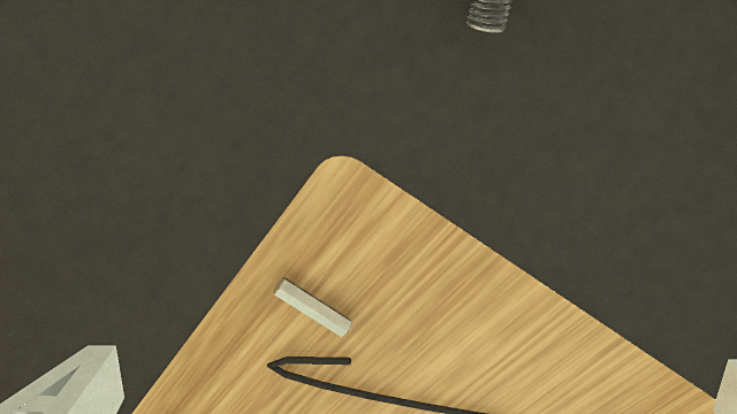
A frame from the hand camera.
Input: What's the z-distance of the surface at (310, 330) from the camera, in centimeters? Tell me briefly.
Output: The camera is separated from the surface at (310, 330) by 26.8 centimeters.
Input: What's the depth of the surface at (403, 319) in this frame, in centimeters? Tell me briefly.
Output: The depth of the surface at (403, 319) is 25.9 centimeters.
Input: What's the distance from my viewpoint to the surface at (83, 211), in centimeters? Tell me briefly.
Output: The camera sees the surface at (83, 211) at a depth of 24.9 centimeters.
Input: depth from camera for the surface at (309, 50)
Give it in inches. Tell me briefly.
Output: The estimated depth of the surface at (309, 50) from the camera is 8.0 inches.
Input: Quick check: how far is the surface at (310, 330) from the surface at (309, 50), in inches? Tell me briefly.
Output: The distance of the surface at (310, 330) from the surface at (309, 50) is about 4.9 inches.
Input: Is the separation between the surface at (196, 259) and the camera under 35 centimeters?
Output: yes
